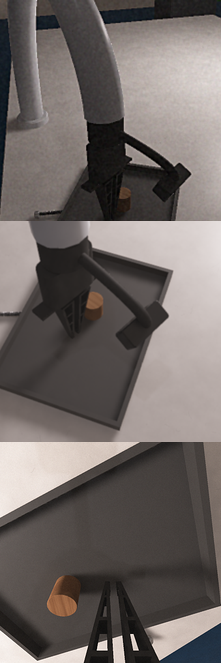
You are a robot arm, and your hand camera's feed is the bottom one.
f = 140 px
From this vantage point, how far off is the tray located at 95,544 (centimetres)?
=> 16.1 cm
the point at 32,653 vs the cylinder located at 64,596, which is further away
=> The point at 32,653
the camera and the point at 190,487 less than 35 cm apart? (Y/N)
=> Y
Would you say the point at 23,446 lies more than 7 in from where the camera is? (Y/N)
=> N
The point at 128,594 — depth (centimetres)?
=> 19.8 cm
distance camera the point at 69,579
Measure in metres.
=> 0.170 m
